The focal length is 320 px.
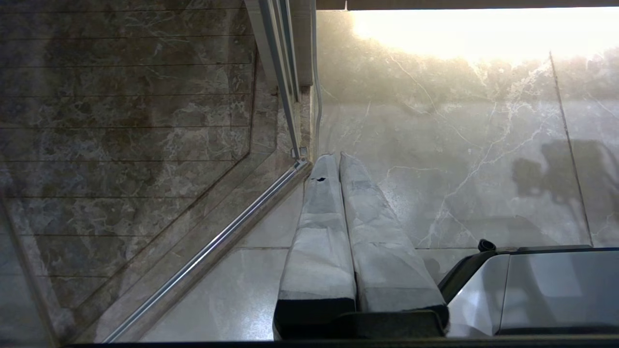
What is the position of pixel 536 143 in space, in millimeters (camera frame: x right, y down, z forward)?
(495, -76, 676)

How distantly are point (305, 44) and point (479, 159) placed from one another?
436 millimetres

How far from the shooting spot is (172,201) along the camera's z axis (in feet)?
2.086

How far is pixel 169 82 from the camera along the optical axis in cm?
71.1

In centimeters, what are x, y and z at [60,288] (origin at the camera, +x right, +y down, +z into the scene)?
(-47.2, 21.0, 60.3)

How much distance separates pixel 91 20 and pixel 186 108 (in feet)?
1.159

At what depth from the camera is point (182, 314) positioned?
23.53 inches

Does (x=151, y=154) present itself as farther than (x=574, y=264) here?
Yes

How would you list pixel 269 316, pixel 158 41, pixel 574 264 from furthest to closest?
pixel 158 41 → pixel 269 316 → pixel 574 264

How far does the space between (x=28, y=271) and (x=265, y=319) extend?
0.463 meters

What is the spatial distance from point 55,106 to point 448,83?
88.3 cm

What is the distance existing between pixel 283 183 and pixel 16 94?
64.4 cm

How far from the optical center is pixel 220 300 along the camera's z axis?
1.982ft

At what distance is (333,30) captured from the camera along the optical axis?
0.762 m

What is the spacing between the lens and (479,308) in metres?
0.380

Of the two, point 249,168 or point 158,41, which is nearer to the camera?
point 249,168

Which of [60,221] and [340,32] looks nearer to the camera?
[60,221]

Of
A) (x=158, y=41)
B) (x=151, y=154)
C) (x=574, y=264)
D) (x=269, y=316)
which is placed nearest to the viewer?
(x=574, y=264)

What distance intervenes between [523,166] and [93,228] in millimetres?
894

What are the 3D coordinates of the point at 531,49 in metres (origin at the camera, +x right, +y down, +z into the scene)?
(0.525, -0.303, 0.734)

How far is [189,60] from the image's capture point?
0.726 m

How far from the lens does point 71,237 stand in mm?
625

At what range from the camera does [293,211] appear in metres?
0.652
